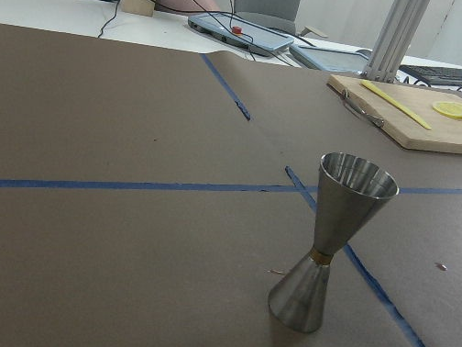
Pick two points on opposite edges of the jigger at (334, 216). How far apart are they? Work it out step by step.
Actual size ≈ 12.5 cm
Opposite edges: (276, 318), (367, 160)
Size in the image = √((367 − 276)² + (318 − 160)²) = 182 px
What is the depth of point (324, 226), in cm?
26.2
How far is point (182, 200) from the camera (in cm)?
38.2
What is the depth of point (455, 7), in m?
2.498
